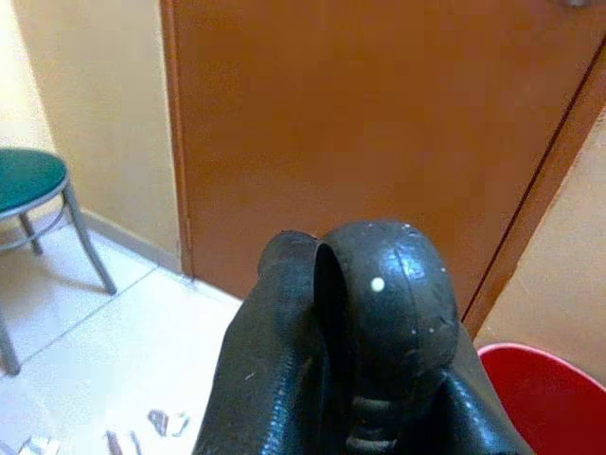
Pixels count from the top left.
For this image, determine the depth of pixel (486,61).
A) 55 mm
B) 570 mm
C) 120 mm
D) 262 mm
B)
Going by depth from the camera, is pixel (193,132) the nearer one relative to pixel (584,320)?
A) Yes
B) No
B)
Give me the range from the camera to pixel (543,356).
A) 1342 mm
B) 716 mm
B)
Depth of pixel (72,199) from the viewer?
A) 917 mm
B) 499 mm
C) 272 mm
A)
Where along the depth axis is pixel (177,213), counting from the camera?
A) 2314 mm
B) 1073 mm
B)
i need the depth for pixel (130,390)
A) 493 mm
B) 881 mm
C) 2819 mm
D) 1576 mm
B)
